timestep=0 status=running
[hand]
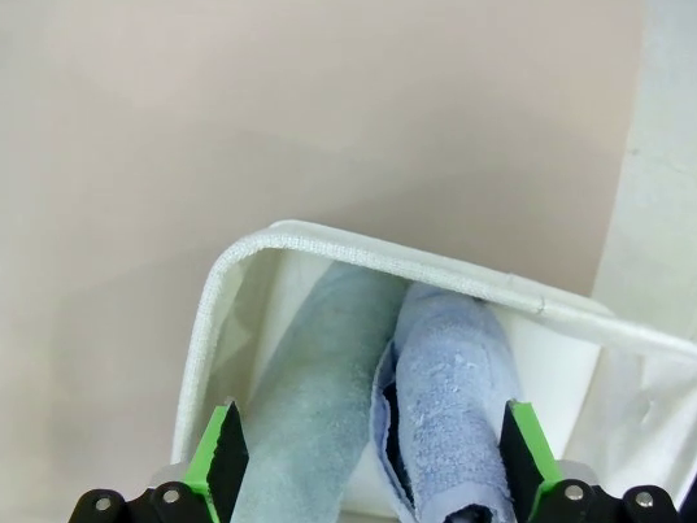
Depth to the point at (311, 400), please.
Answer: 9 inches
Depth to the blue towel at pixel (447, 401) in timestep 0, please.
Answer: 6 inches
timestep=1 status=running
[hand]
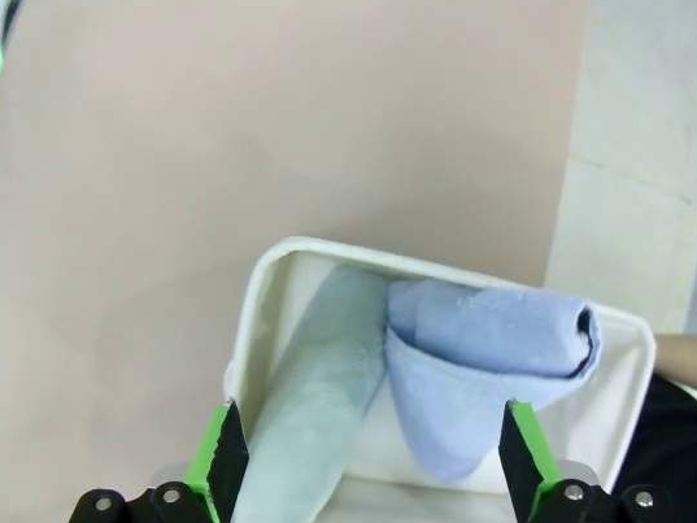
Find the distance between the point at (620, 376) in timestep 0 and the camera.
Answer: 11 inches
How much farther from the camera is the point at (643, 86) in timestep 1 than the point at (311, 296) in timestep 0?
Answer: 39 inches
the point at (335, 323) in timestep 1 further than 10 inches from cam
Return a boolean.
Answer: true
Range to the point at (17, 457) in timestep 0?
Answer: 13 inches
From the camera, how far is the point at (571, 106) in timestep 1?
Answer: 16 inches
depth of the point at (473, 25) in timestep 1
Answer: 16 inches
